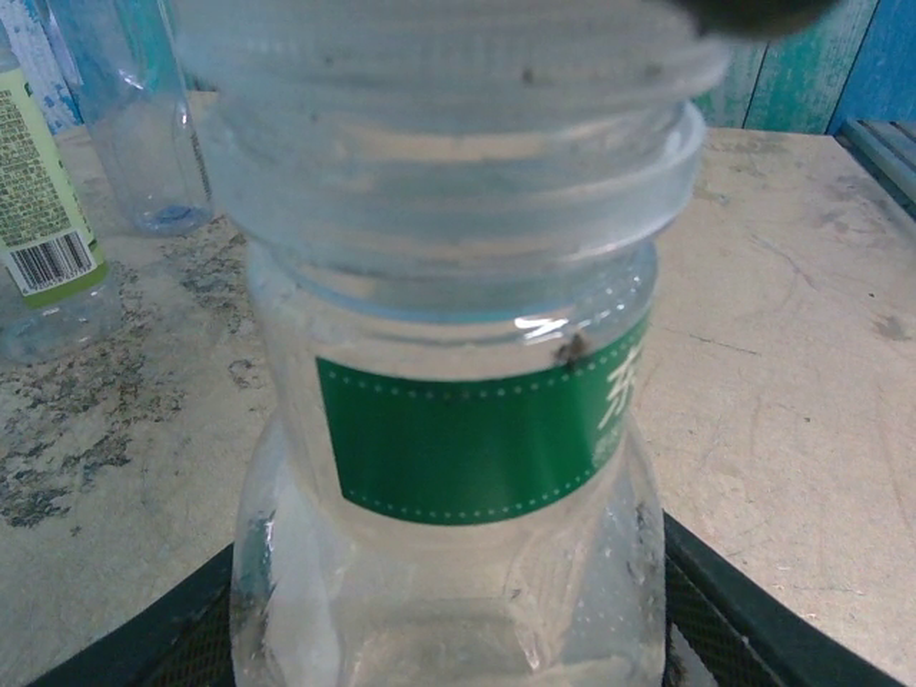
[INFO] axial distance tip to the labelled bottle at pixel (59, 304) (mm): 152
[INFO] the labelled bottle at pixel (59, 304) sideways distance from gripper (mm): 176 to the left
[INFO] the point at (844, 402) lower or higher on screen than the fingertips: higher
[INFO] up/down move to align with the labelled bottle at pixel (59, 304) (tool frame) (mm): 21 down
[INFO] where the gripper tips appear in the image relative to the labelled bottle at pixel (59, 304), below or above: below
